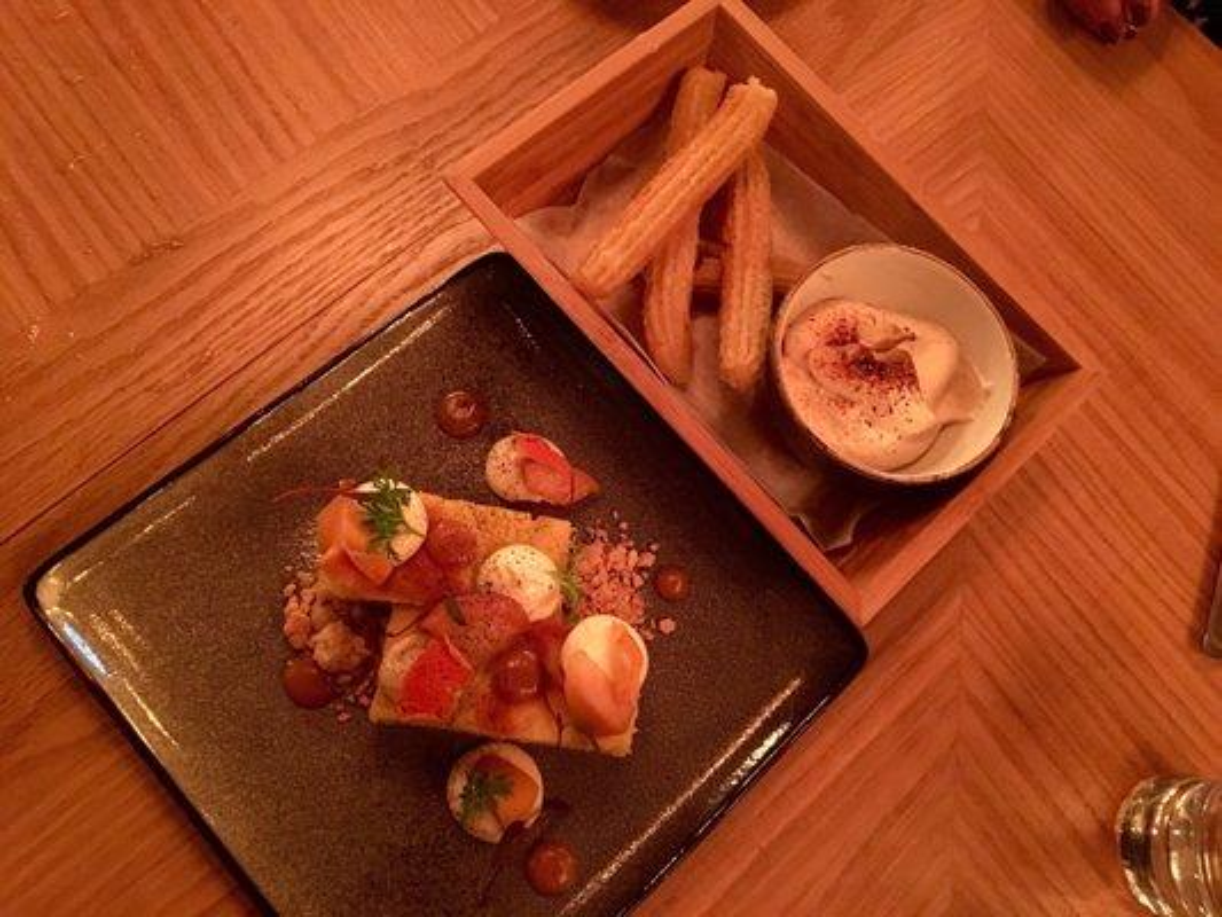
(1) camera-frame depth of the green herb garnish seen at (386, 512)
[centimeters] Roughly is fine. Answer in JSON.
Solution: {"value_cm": 57}
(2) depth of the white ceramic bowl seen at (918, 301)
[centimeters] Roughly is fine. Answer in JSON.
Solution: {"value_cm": 59}
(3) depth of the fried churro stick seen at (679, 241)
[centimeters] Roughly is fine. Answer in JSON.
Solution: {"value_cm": 59}
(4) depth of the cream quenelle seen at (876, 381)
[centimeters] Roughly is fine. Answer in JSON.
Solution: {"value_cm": 56}
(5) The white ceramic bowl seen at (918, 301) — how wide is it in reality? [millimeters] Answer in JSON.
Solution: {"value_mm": 88}
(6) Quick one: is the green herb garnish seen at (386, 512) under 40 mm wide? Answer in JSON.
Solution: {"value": true}
